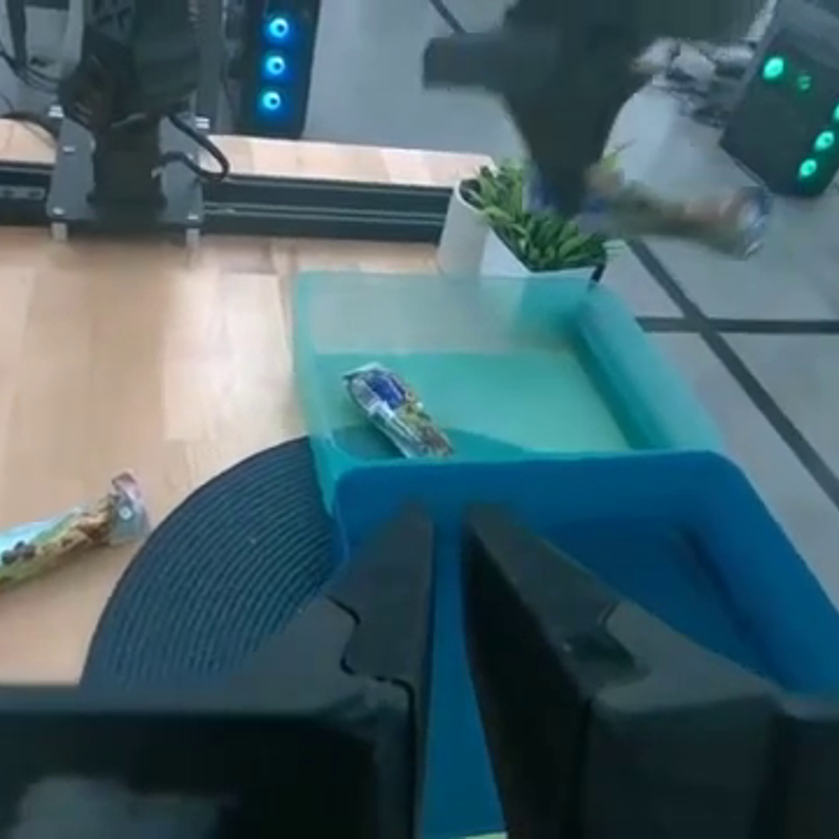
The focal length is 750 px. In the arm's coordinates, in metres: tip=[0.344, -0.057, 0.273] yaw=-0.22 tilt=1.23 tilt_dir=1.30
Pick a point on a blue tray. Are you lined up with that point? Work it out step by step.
Blue tray: pixel (660, 520)
Going straight down, the gripper lands: below the image
Gap right in the image ≈ 0.227 m
Gap up in the image ≈ 0.268 m
Image right, in the arm's axes = (cos(yaw), sin(yaw)) = (cos(-0.22), sin(-0.22)) = (0.976, -0.218)
Image up, in the arm's axes = (-sin(yaw), cos(yaw)) = (0.218, 0.976)
Move = gap right × image right + gap up × image up = 0.227 × (0.976, -0.218) + 0.268 × (0.218, 0.976) = (0.280, 0.212) m
New position = tip + move = (0.344, -0.057) + (0.280, 0.212) = (0.624, 0.155) m
Length of the move = √(0.280² + 0.212²) = 0.351 m
Lined up (within 0.02 m)? 0.351 ≥ 0.02, so no
